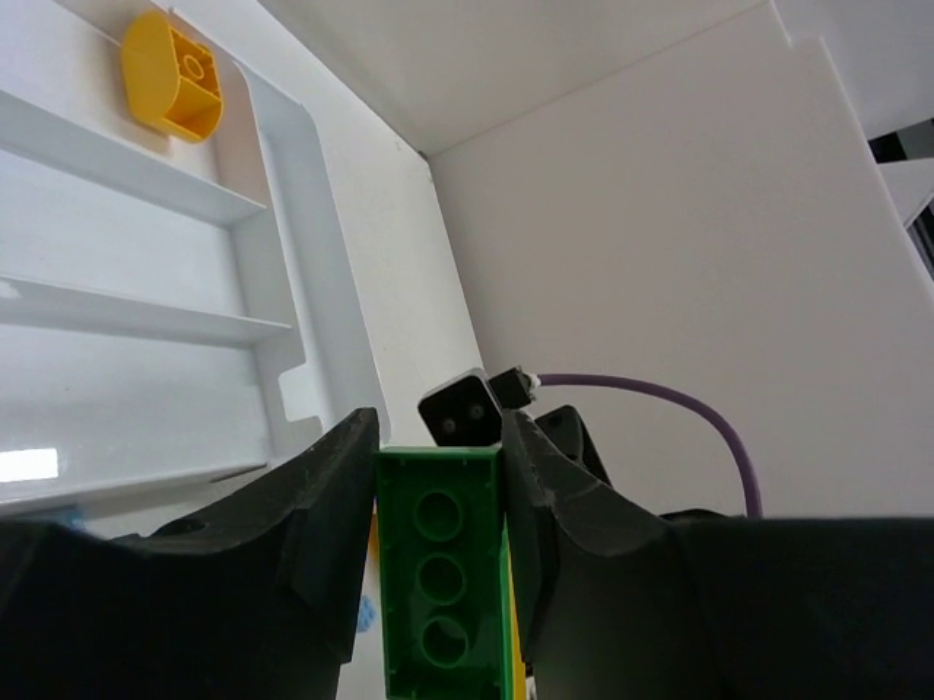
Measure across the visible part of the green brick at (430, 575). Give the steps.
True size ~ 2.6 cm
Opposite edges: (382, 577), (503, 572)
Size in the image = sqrt((503 - 382)**2 + (577 - 572)**2) = 121 px
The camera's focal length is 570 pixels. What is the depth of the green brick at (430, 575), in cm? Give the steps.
Depth = focal length * true size / size in the image = 570 * 2.6 / 121 = 12.2 cm
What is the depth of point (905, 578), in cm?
3.2
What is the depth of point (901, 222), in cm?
66.9
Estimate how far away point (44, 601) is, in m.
0.036
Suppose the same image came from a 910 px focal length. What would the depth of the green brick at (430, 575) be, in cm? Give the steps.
Depth = focal length * true size / size in the image = 910 * 2.6 / 121 = 19.6 cm
